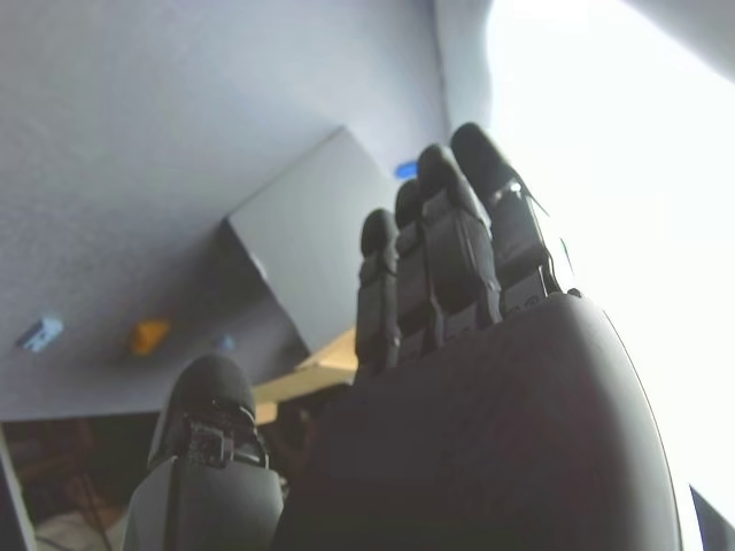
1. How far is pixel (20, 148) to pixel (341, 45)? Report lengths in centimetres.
22.1
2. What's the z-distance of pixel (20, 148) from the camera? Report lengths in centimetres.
21.6
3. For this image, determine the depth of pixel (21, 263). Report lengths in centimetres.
27.3
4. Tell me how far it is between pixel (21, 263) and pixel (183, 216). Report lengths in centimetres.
11.7
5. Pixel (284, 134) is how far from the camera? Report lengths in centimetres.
32.3
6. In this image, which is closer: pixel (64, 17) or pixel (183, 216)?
pixel (64, 17)
